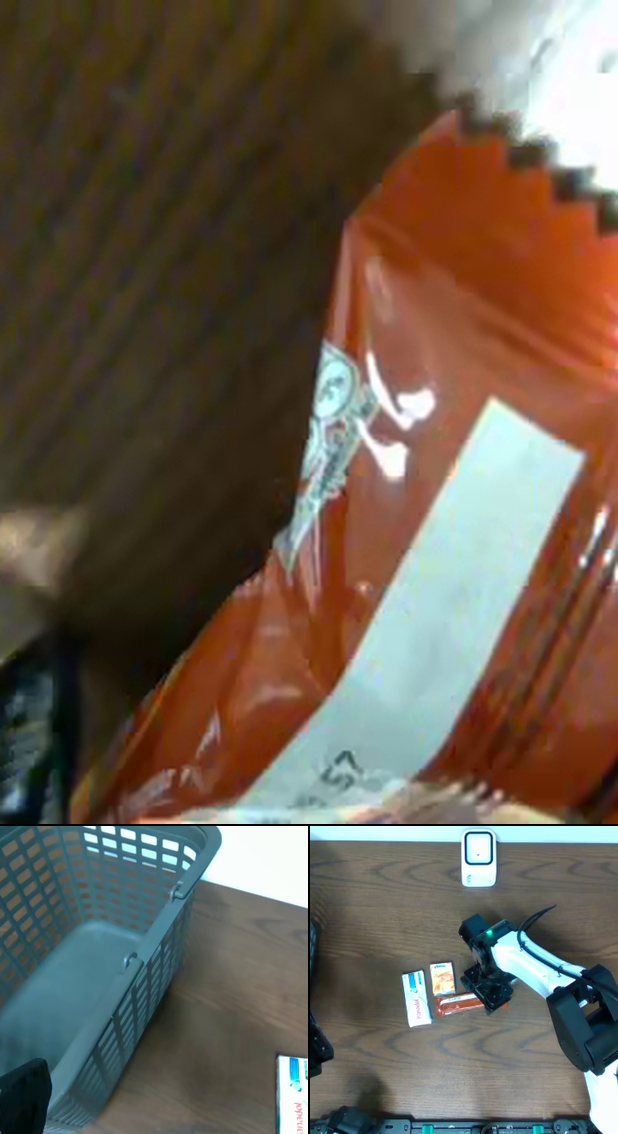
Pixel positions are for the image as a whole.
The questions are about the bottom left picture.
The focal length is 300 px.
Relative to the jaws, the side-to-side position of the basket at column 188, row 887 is 0.8 cm to the right.
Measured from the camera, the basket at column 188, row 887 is 30.8 cm away.
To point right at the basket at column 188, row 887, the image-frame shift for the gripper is up.
